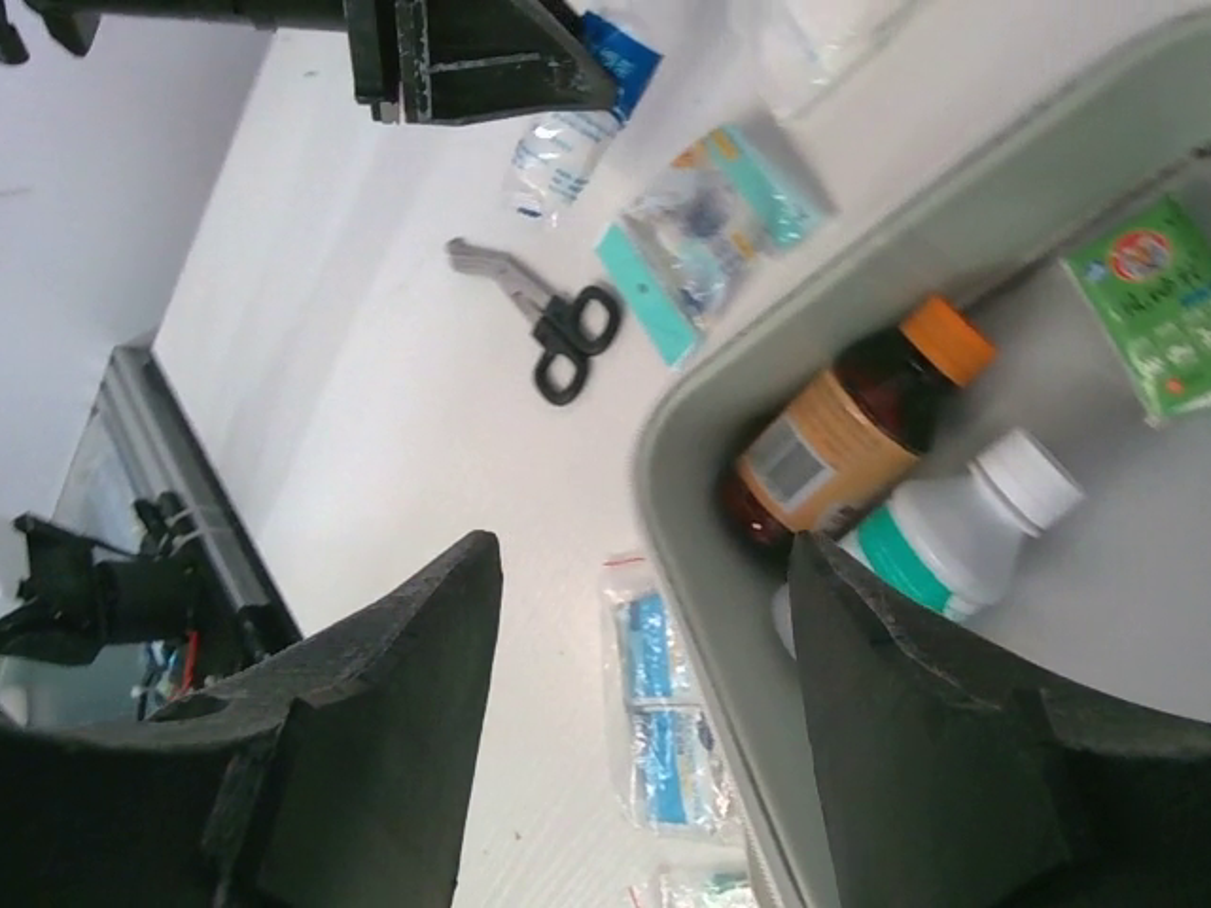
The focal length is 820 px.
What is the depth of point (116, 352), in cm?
78.5
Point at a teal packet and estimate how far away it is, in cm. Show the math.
Position in the image: (727, 209)
Edges: (631, 307), (780, 159)
Size in pixels = √((780 - 631)² + (307 - 159)²) = 210 px
True size ≈ 9.3 cm
Distance = focal length · true size / size in pixels = 820 · 9.3 / 210 = 36.3 cm
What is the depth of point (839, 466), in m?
0.266
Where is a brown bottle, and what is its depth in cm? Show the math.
Position in the image: (850, 434)
Edges: (746, 540), (965, 320)
Size in pixels = √((965 - 746)² + (540 - 320)²) = 310 px
True size ≈ 10.2 cm
Distance = focal length · true size / size in pixels = 820 · 10.2 / 310 = 27.0 cm
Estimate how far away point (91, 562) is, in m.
0.566
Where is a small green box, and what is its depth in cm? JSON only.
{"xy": [1200, 354], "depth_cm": 22.3}
